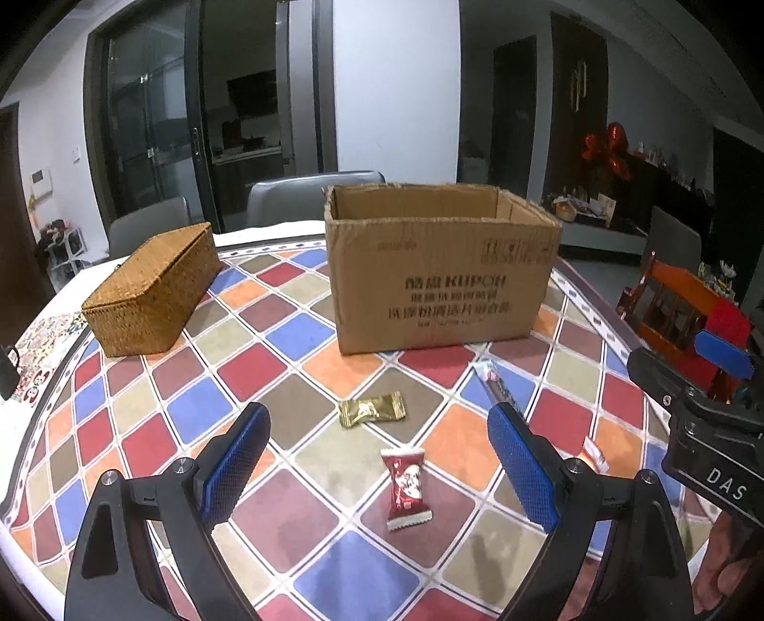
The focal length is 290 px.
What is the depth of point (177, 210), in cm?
70.5
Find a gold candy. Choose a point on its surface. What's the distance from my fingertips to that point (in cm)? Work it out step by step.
Where the fingertips would meet: at (377, 401), depth: about 13.1 cm
Gold candy: at (373, 410), depth: about 25.4 cm
Ahead = object depth - fingertip depth = 25.4 - 13.1 = 12.3 cm
Right of the fingertips: about -0.4 cm
Down from the fingertips: about 4.1 cm
Straight-line distance = sqrt(ahead^2 + right^2 + down^2) = sqrt(12.3^2 + (-0.4)^2 + 4.1^2) = 13.0 cm
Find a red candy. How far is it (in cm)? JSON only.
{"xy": [406, 487], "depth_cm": 18.8}
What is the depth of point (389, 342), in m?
0.312
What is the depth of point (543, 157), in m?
1.941
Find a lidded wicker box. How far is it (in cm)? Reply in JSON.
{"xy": [153, 292], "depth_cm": 29.0}
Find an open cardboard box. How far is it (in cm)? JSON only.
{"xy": [444, 287], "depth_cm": 27.1}
